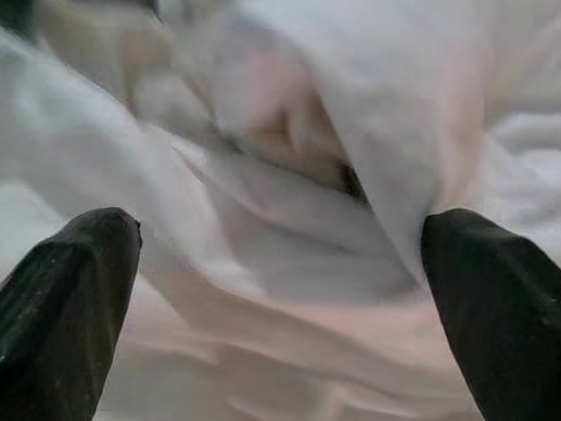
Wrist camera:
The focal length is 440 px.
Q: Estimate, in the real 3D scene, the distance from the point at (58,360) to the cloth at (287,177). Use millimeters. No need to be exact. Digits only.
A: 76
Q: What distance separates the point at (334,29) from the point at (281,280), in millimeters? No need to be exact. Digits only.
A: 64
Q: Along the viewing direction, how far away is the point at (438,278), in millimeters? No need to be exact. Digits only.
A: 91
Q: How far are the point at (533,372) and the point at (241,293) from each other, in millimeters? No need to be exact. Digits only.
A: 76
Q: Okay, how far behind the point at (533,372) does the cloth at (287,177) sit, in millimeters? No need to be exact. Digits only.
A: 58
